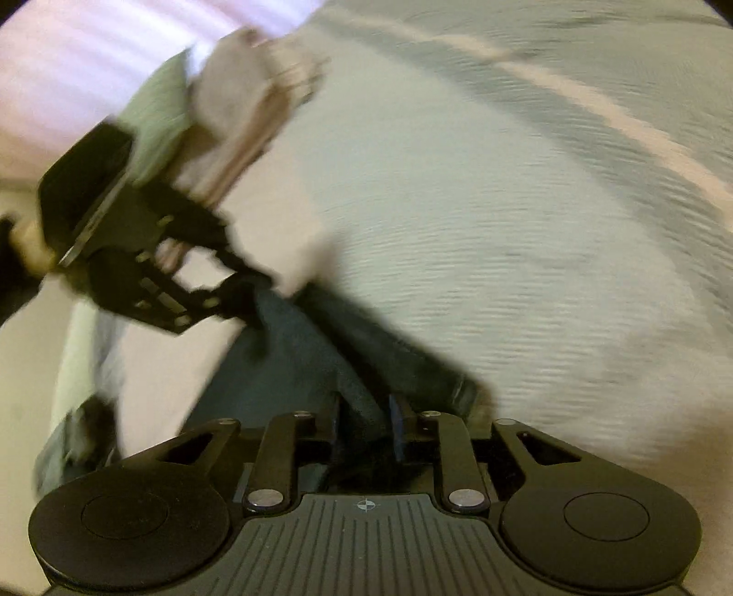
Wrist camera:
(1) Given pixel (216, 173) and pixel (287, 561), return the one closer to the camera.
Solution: Pixel (287, 561)
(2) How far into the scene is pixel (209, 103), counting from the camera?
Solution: 56.0 centimetres
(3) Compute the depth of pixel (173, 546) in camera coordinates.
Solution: 4.0 centimetres
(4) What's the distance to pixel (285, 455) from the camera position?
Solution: 7.3 centimetres
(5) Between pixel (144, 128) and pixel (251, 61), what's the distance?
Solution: 28.4 centimetres
